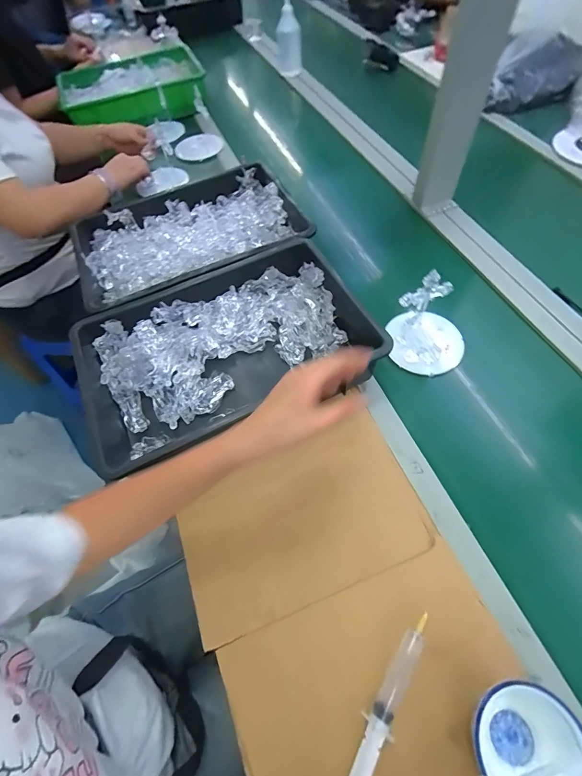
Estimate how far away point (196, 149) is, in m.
0.898
